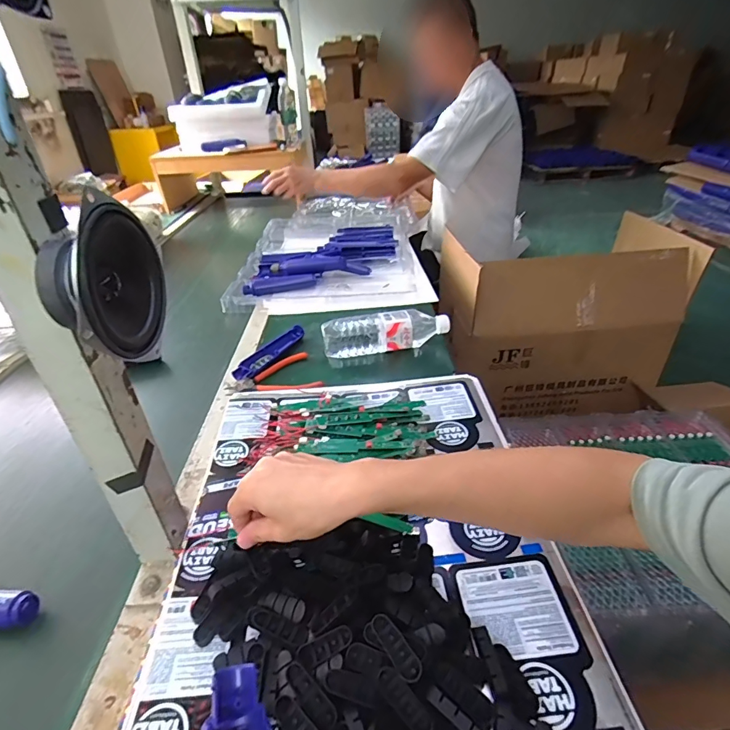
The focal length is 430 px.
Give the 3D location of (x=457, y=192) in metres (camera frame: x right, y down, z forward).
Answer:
(0.291, -0.542, 1.348)

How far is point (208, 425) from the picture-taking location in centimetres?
61.9

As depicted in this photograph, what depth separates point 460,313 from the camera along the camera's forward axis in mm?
1122

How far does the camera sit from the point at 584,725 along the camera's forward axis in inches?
12.16

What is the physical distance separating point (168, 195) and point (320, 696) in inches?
88.52

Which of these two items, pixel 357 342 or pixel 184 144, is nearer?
pixel 357 342

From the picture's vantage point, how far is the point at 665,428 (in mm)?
904

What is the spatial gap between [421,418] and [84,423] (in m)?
0.37

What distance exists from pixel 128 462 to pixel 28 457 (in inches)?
13.45

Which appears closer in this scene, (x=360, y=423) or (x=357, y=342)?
(x=360, y=423)

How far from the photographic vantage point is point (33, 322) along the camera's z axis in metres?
0.29

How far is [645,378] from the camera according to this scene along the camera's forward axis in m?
1.21

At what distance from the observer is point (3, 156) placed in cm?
24.7

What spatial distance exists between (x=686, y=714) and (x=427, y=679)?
0.69 m

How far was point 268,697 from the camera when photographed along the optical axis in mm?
319

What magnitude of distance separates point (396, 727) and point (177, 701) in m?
0.17

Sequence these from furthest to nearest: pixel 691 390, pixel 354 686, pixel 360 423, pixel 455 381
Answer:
pixel 691 390, pixel 455 381, pixel 360 423, pixel 354 686

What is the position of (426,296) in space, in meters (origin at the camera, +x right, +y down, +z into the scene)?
(0.131, -0.147, 0.920)

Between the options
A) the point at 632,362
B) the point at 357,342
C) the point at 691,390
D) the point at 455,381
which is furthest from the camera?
the point at 691,390

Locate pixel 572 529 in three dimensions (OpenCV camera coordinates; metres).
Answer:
(0.158, 0.125, 0.327)

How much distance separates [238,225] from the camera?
1.70 metres

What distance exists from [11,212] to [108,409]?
0.489 feet

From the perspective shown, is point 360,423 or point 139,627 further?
point 360,423
